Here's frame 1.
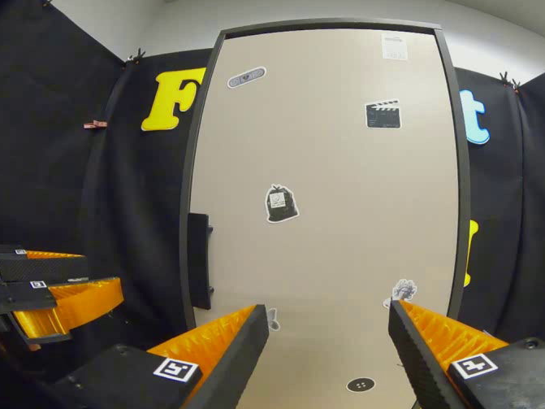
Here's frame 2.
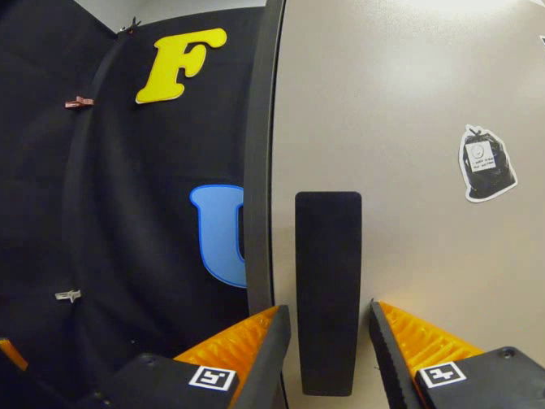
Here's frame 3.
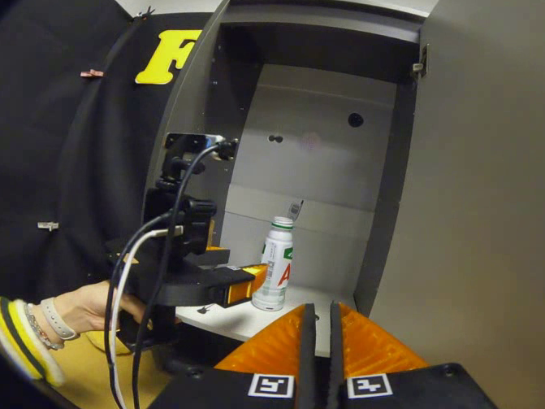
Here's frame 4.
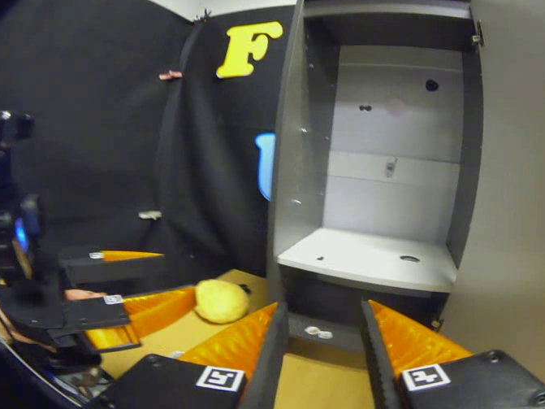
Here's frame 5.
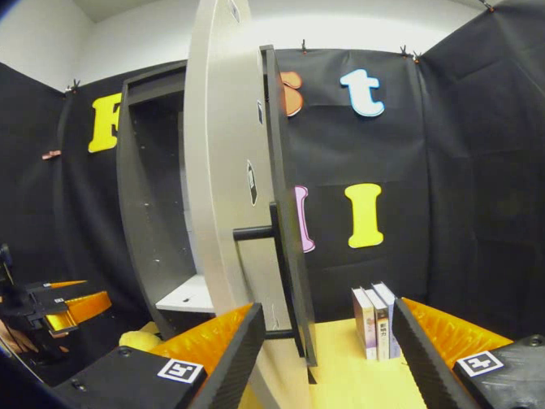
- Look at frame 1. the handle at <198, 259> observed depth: 31.8 cm.
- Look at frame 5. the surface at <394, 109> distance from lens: 97.4 cm.
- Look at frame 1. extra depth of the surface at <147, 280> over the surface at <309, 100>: 54.4 cm.
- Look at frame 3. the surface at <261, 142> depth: 59.6 cm.
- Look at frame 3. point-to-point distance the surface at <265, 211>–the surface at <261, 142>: 18.3 cm.
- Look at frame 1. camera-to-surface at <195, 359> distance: 8.5 cm.
